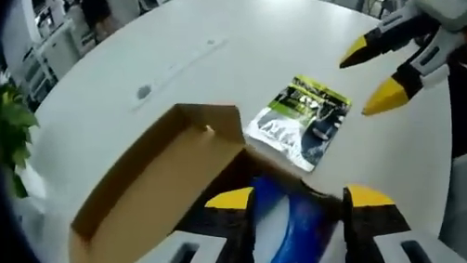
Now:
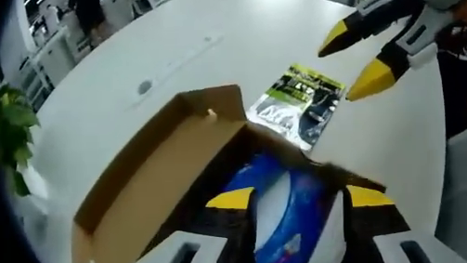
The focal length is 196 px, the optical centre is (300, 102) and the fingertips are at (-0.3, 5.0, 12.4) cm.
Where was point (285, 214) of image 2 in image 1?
[282, 244]
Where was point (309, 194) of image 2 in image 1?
[308, 221]
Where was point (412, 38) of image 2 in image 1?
[426, 59]
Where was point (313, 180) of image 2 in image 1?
[312, 207]
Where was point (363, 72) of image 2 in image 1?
[378, 90]
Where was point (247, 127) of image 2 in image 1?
[245, 152]
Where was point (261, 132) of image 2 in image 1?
[260, 157]
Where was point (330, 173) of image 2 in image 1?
[330, 203]
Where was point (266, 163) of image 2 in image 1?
[265, 186]
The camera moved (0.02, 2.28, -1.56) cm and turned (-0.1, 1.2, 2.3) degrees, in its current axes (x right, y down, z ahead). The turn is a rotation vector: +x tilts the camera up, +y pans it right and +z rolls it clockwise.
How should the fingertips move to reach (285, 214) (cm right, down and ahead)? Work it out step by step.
In image 1: (282, 244)
Lens distortion: too large to triangulate
Depth ≈ 14.9 cm
Right of the camera ≈ -1.3 cm
Down from the camera ≈ 9.6 cm
Offset = (right, down, depth) - fingertips = (-1.3, 9.6, 14.9) - (-0.3, 5.0, 12.4) = (-1.0, 4.6, 2.5) cm
Between the fingers? no
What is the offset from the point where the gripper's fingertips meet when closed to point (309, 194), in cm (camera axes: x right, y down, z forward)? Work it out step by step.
In image 1: (308, 221)
Lens distortion: too large to triangulate
Depth ≈ 17.3 cm
Right of the camera ≈ 0.9 cm
Down from the camera ≈ 8.8 cm
Offset = (right, down, depth) - fingertips = (0.9, 8.8, 17.3) - (-0.3, 5.0, 12.4) = (1.2, 3.8, 4.9) cm
Between the fingers? no
